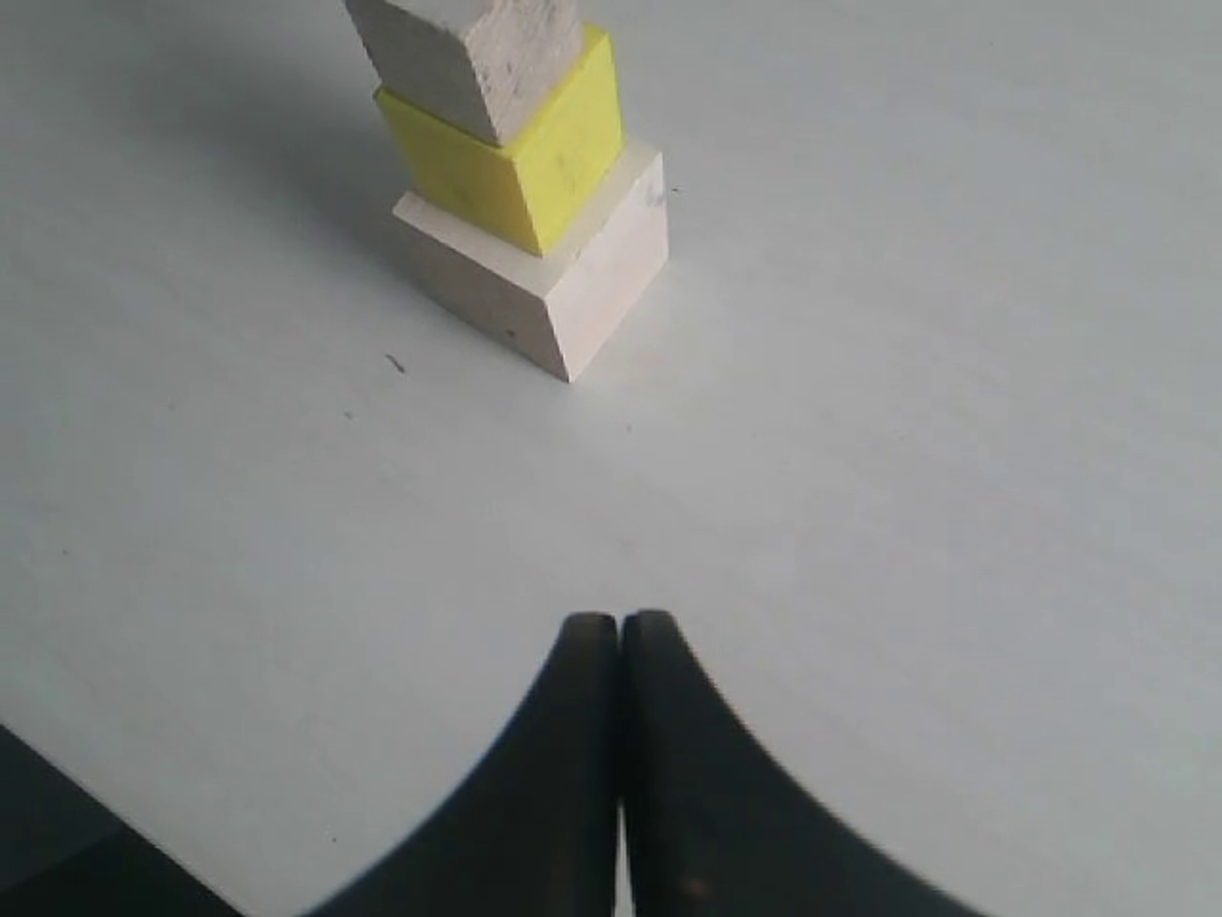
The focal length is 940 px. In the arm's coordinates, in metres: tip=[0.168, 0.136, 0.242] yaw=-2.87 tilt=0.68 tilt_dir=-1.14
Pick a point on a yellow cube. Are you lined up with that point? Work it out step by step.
Yellow cube: at (524, 190)
Going straight down, the gripper lands at: (680, 717)
Offset right in the image: about -0.049 m
Offset up in the image: about 0.171 m
Image right, in the arm's axes = (cos(yaw), sin(yaw)) = (cos(-2.87), sin(-2.87)) = (-0.963, -0.268)
Image up, in the arm's axes = (-sin(yaw), cos(yaw)) = (0.268, -0.963)
Move = offset right * image right + offset up * image up = -0.049 * (-0.963, -0.268) + 0.171 * (0.268, -0.963) = (0.093, -0.152) m
Goal = tip + move = (0.168, 0.136) + (0.093, -0.152) = (0.261, -0.016) m
Length of the move = sqrt(0.093^2 + (-0.152)^2) = 0.178 m
Lined up (within 0.02 m)? 0.178 >= 0.02, so no
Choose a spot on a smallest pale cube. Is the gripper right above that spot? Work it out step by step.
Smallest pale cube: at (554, 306)
Going straight down, the gripper lands at: (680, 717)
Offset right in the image: about -0.046 m
Offset up in the image: about 0.152 m
Image right, in the arm's axes = (cos(yaw), sin(yaw)) = (cos(-2.87), sin(-2.87)) = (-0.963, -0.268)
Image up, in the arm's axes = (-sin(yaw), cos(yaw)) = (0.268, -0.963)
Move = offset right * image right + offset up * image up = -0.046 * (-0.963, -0.268) + 0.152 * (0.268, -0.963) = (0.085, -0.134) m
Goal = tip + move = (0.168, 0.136) + (0.085, -0.134) = (0.253, 0.002) m
Length of the move = sqrt(0.085^2 + (-0.134)^2) = 0.159 m
Lined up (within 0.02 m)? 0.159 >= 0.02, so no
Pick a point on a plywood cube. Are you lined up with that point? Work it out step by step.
Plywood cube: at (478, 62)
Going straight down, the gripper lands at: (680, 717)
Offset right in the image: about -0.053 m
Offset up in the image: about 0.180 m
Image right, in the arm's axes = (cos(yaw), sin(yaw)) = (cos(-2.87), sin(-2.87)) = (-0.963, -0.268)
Image up, in the arm's axes = (-sin(yaw), cos(yaw)) = (0.268, -0.963)
Move = offset right * image right + offset up * image up = -0.053 * (-0.963, -0.268) + 0.180 * (0.268, -0.963) = (0.099, -0.159) m
Goal = tip + move = (0.168, 0.136) + (0.099, -0.159) = (0.267, -0.023) m
Length of the move = sqrt(0.099^2 + (-0.159)^2) = 0.187 m
Lined up (within 0.02 m)? 0.187 >= 0.02, so no
